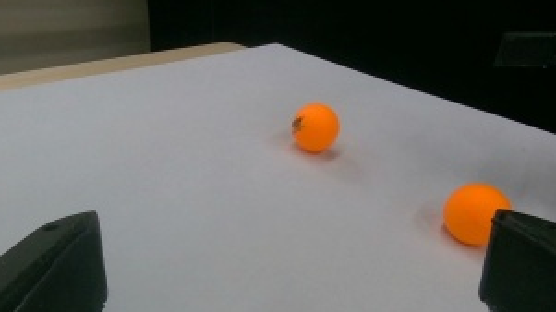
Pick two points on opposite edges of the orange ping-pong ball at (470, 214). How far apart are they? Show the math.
Real size ≈ 3.8 cm
Opposite edges: (456, 237), (490, 186)
Apparent size = sqrt((490 - 456)^2 + (237 - 186)^2) = 61 px
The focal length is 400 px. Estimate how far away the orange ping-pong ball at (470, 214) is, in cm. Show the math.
Distance = focal length * real size / apparent size = 400 * 3.8 / 61 = 24.9 cm
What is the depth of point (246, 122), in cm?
37.8
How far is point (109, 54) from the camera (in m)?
1.530
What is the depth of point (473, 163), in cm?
37.1
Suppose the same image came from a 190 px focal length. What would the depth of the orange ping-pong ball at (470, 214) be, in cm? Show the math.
Distance = focal length * real size / apparent size = 190 * 3.8 / 61 = 11.8 cm
